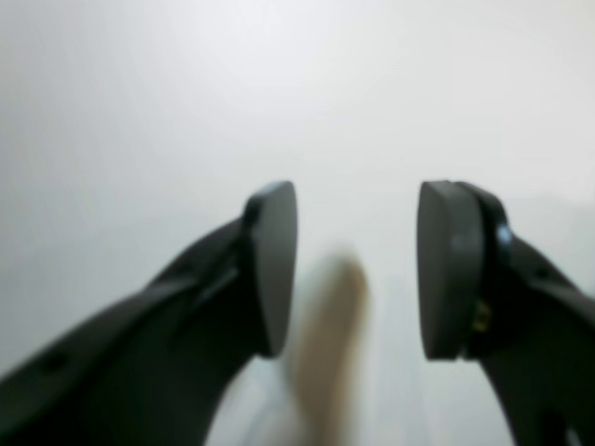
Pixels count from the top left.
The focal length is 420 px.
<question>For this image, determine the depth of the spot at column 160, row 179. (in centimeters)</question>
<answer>14</answer>
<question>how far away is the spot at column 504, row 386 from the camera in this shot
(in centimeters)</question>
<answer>8</answer>
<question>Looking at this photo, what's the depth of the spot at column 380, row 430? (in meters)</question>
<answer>0.16</answer>
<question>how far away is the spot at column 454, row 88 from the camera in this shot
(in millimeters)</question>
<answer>168</answer>
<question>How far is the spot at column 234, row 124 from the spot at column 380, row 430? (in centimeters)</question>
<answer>13</answer>
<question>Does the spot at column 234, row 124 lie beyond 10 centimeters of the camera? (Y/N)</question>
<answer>Y</answer>
